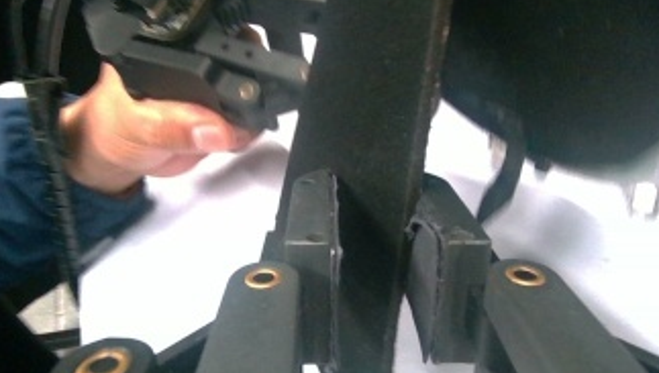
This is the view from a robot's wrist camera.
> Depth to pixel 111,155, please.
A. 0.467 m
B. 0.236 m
B
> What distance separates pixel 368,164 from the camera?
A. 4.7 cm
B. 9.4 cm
B
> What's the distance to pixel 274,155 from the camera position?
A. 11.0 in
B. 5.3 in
A
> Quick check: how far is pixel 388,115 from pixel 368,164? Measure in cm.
1.1 cm.
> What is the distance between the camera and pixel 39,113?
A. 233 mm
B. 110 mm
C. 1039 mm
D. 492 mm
A
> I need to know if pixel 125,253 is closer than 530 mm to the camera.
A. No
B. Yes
B
